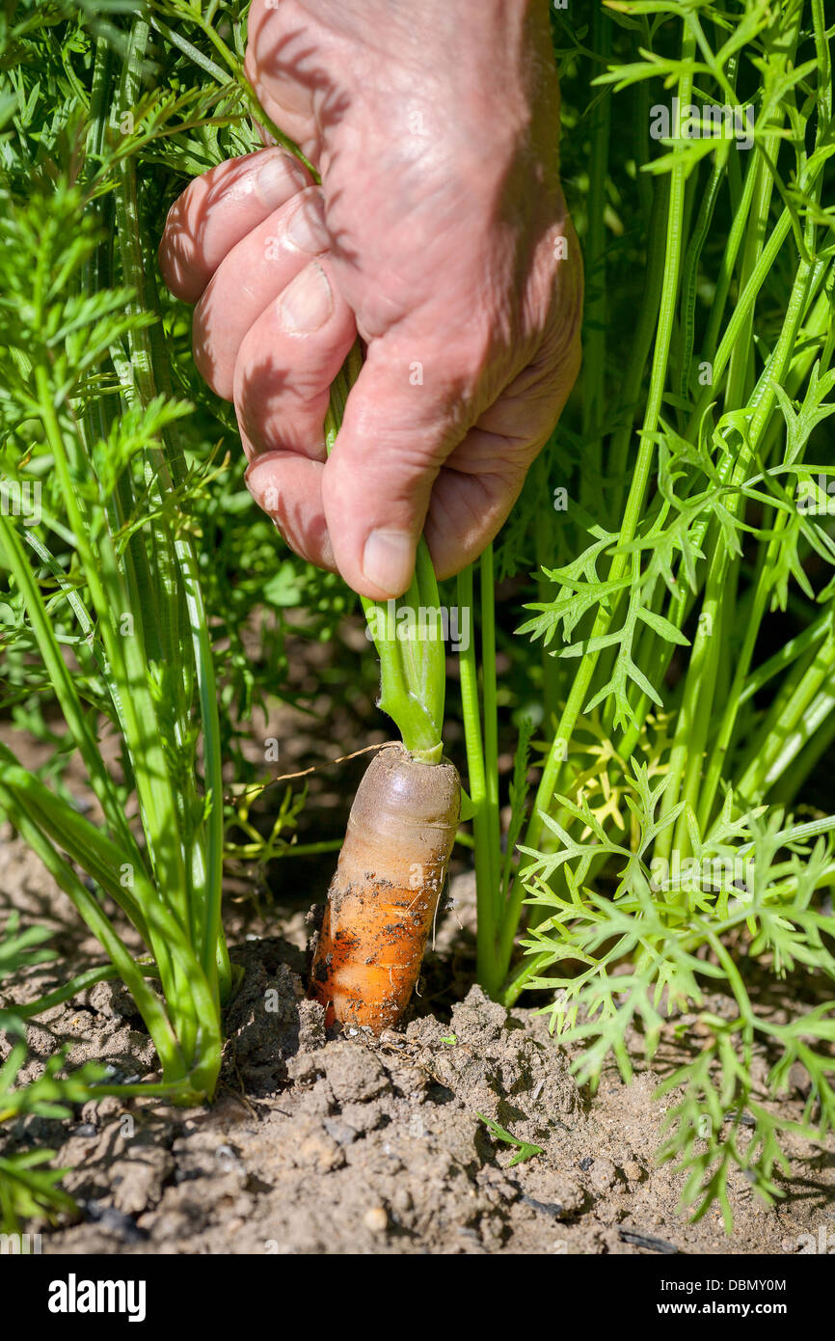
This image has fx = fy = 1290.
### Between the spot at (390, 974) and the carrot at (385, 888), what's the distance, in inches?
Somewhere around 0.9in.

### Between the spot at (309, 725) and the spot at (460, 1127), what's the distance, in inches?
Somewhere around 7.1in.

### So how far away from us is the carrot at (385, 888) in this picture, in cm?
It's roughly 33.5cm from the lens.

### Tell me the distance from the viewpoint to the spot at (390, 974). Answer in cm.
Roughly 33.5cm.

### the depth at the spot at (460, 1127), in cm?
30.3cm or so.

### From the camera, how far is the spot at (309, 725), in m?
About 0.453m from the camera.

